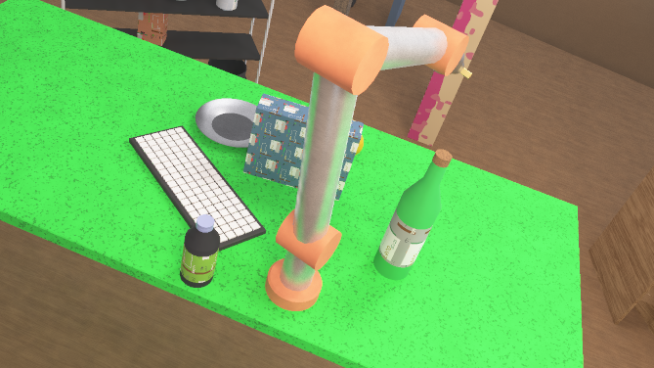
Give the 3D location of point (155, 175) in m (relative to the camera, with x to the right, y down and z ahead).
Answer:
(-0.357, -0.017, 1.286)

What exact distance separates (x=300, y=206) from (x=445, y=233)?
522 millimetres

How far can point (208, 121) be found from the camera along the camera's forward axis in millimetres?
1466

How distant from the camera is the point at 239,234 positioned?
3.997 ft

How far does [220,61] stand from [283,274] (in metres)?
1.841

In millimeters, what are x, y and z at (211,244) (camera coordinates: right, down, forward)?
(-198, 103, 1062)

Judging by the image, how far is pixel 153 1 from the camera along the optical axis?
2.352 metres

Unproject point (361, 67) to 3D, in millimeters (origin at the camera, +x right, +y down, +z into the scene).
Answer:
(39, -135, 713)

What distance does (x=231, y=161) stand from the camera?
139.5 centimetres

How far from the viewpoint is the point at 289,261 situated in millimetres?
1091

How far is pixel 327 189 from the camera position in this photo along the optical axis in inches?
36.41

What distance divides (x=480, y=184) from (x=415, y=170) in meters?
0.168

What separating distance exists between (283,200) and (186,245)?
0.323 metres

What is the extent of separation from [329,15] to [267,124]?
1.883 feet

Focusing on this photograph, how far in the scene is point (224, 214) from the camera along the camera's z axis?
124.6 cm

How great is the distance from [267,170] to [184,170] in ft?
0.588

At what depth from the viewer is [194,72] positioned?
1.612 metres

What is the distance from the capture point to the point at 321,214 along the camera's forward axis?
0.974 m
